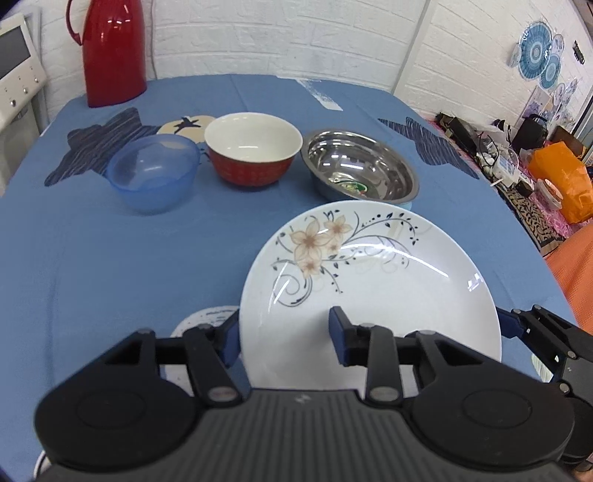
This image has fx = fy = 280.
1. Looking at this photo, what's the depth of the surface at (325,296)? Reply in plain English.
In this image, the depth of the surface at (325,296) is roughly 170 millimetres.
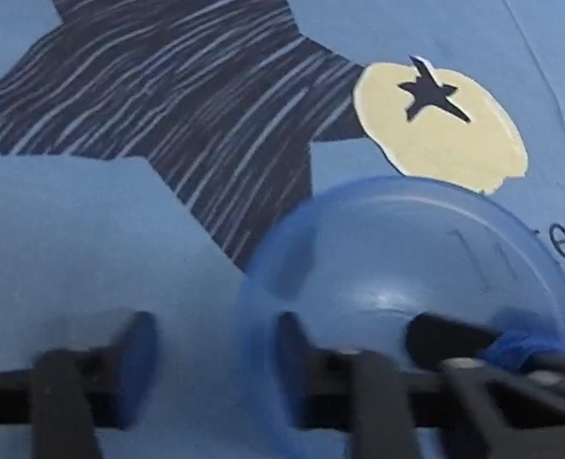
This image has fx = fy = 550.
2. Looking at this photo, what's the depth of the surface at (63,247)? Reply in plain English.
In this image, the depth of the surface at (63,247) is roughly 173 millimetres.
